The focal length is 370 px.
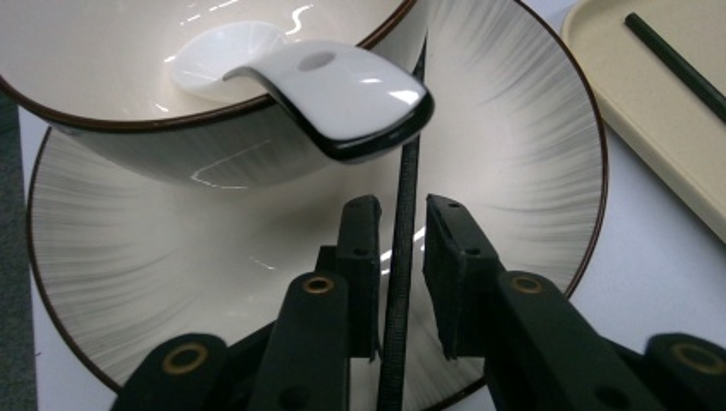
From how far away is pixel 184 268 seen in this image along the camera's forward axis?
0.410 feet

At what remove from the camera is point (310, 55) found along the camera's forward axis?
6.1cm

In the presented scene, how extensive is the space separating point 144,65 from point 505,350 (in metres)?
0.135

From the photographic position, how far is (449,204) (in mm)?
91

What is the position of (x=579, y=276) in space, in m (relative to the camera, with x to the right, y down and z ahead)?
(0.055, 0.018, 0.092)

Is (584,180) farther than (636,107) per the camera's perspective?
No

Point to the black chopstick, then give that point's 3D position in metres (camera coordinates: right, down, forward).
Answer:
(403, 257), at (0.009, 0.012, 0.082)

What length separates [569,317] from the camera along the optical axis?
5.8cm

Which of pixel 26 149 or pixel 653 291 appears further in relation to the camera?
pixel 26 149

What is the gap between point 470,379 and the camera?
79mm

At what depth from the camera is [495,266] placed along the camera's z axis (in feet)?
0.231

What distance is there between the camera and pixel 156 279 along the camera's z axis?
0.121 m

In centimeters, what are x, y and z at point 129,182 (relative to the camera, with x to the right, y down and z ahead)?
(-8.6, -0.8, 13.7)

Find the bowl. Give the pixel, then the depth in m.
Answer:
(129, 95), 0.117 m

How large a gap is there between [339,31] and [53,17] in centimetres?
8.6

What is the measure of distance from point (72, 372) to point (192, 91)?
10.2cm

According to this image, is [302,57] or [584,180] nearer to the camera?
[302,57]

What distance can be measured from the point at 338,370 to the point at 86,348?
0.271 feet

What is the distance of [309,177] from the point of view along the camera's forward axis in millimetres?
138

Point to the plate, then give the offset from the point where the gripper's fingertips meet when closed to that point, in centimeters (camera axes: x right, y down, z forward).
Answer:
(523,154), offset (4.6, -2.4, 1.8)
